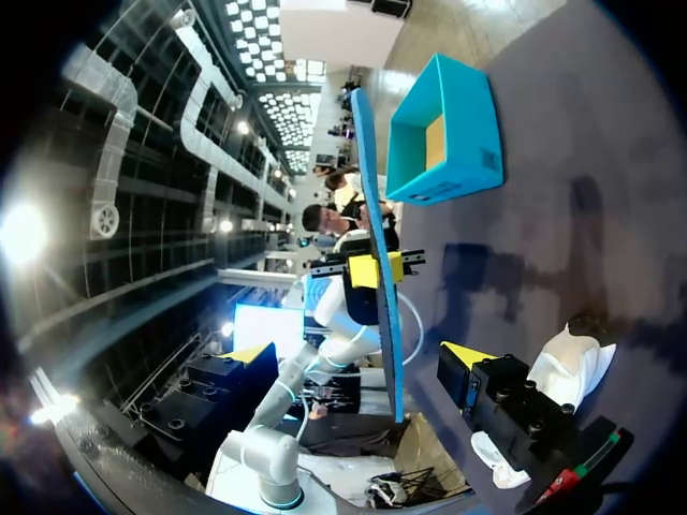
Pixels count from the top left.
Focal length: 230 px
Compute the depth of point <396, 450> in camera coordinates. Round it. Approx. 2.27 m.
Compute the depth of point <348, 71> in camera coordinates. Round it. Approx. 5.16 m.
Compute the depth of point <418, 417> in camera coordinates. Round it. Approx. 1.99 m.
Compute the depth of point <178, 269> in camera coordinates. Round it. Approx. 4.77 m.
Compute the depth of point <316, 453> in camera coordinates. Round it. Approx. 2.28 m.
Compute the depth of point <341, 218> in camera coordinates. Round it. Approx. 1.59 m.
